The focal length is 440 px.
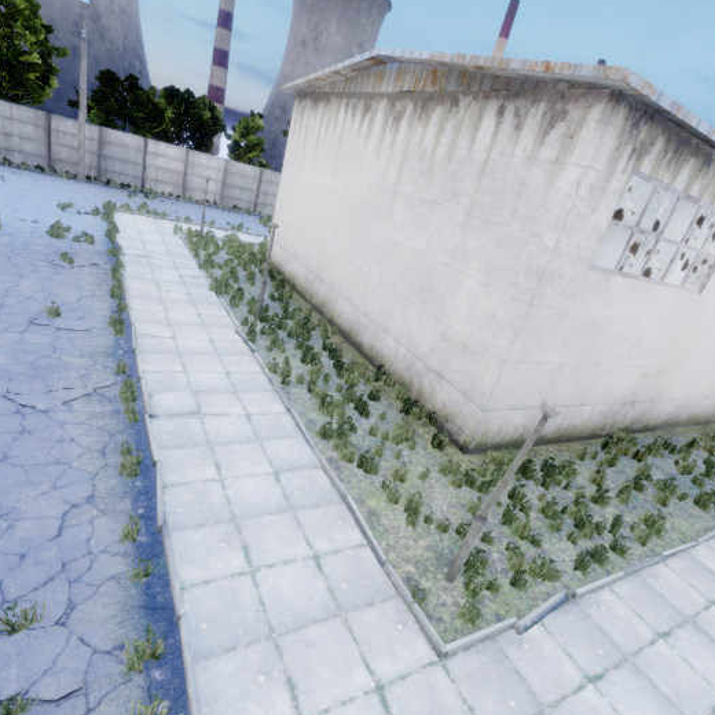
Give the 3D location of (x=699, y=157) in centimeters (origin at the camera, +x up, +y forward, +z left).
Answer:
(440, 964, -751)

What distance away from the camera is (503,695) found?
18.5 ft

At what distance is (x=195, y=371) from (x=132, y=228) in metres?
15.2

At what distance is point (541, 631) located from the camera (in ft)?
21.9

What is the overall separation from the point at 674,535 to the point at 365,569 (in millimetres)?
7757

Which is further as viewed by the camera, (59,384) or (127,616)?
(59,384)

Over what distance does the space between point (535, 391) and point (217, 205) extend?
32.5 metres

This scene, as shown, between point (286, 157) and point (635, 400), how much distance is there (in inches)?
704

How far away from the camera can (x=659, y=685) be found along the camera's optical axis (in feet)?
20.8

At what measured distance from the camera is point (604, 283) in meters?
10.2

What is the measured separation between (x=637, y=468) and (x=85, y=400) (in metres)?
13.9

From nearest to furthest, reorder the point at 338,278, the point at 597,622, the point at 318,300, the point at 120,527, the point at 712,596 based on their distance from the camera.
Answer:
the point at 120,527 → the point at 597,622 → the point at 712,596 → the point at 338,278 → the point at 318,300

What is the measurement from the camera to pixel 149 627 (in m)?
5.29

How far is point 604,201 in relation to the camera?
8.87m

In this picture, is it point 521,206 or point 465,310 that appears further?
point 465,310

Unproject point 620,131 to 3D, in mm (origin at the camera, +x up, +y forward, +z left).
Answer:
(4228, 8198, -4921)

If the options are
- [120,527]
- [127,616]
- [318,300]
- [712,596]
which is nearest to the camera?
[127,616]

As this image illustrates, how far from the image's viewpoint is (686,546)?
9443mm

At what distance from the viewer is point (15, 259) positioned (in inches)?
580

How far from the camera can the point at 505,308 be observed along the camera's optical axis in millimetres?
9786

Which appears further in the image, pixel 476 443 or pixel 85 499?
pixel 476 443

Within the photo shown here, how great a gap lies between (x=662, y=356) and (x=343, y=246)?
10.9 meters

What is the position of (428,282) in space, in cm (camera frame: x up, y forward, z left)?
(206, 1204, -194)
